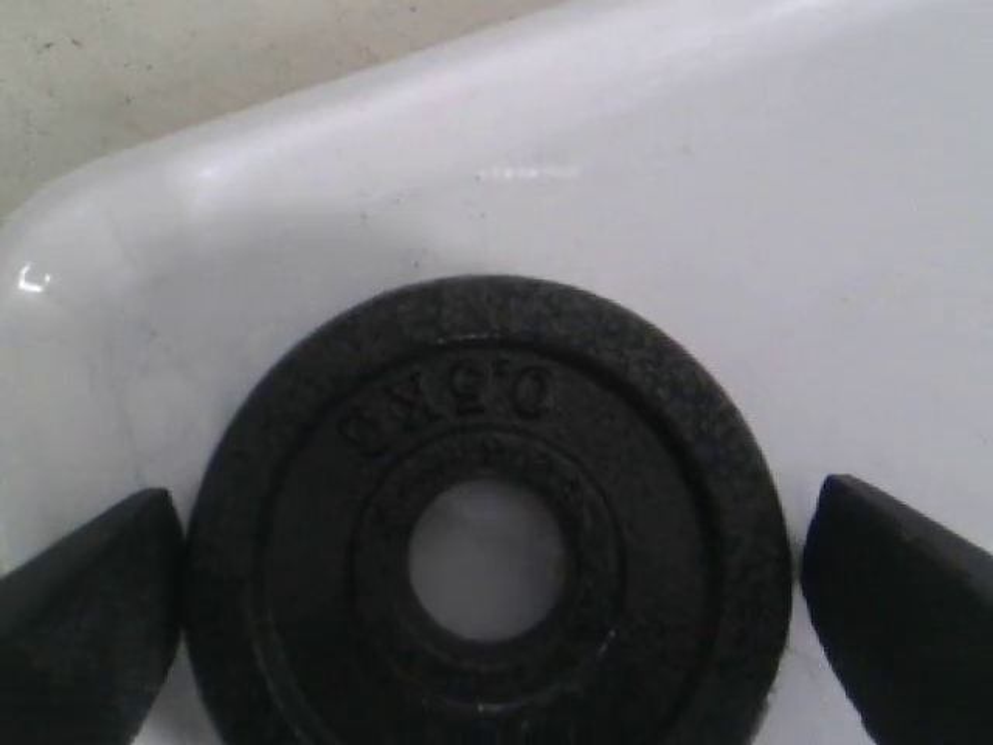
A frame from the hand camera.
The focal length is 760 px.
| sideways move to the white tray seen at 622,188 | 21 mm to the right |
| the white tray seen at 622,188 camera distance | 131 mm |
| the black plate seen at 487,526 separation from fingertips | 5 mm |
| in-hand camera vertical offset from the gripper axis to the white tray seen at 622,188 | 52 mm up |
